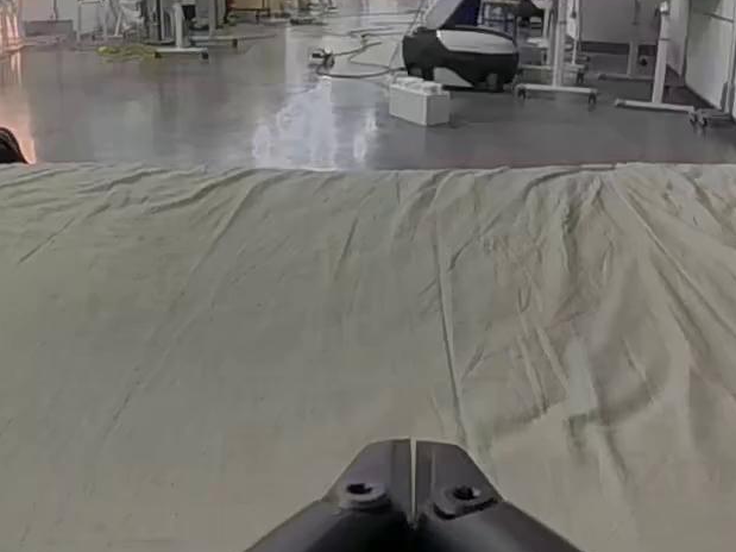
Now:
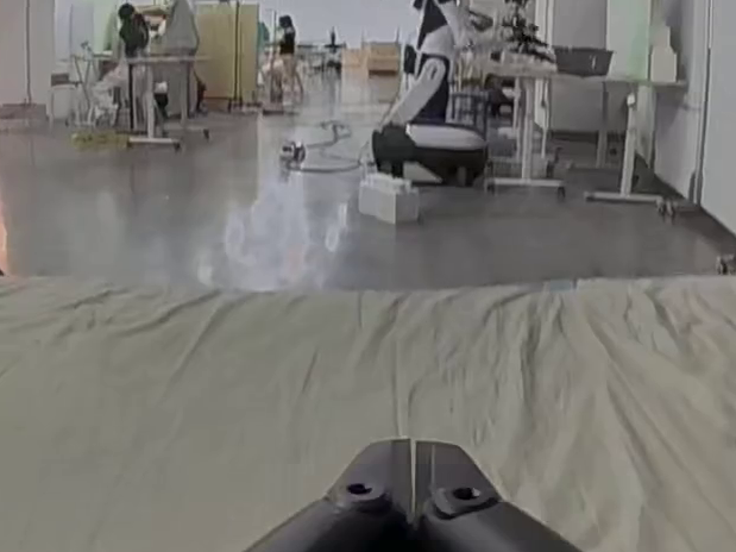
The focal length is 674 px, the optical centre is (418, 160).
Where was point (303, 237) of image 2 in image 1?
[332, 141]
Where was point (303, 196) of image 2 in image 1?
[333, 102]
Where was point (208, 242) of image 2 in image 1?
[237, 146]
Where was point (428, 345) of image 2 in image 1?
[469, 217]
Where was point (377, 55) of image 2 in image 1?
out of view
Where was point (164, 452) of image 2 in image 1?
[203, 313]
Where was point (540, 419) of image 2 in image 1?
[585, 284]
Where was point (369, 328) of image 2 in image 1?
[408, 202]
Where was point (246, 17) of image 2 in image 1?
out of view
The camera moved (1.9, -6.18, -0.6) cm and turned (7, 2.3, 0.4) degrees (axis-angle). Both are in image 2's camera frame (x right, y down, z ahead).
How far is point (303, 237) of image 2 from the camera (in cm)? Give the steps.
Same point in image 1: (332, 141)
Lens distortion: small
With the camera's turn undone = (332, 141) rotated by (-7, -2.3, -0.4) degrees = (304, 224)
Parallax in y = 224 - 237 = -13 px
Pixels from centre = 224 - 160 = 64 px
Depth = (focal length × move down - pixels from centre × move ahead) / parallax = (674 × (-6.18) - 64 × (-0.6)) / (-13) = (-4165.32 - (-38.4)) / (-13) = -4126.92 / (-13) = 317.5 cm
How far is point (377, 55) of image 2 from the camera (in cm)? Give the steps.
Same point in image 1: out of view, so can't triangulate
Estimated depth ≈ 702.9 cm
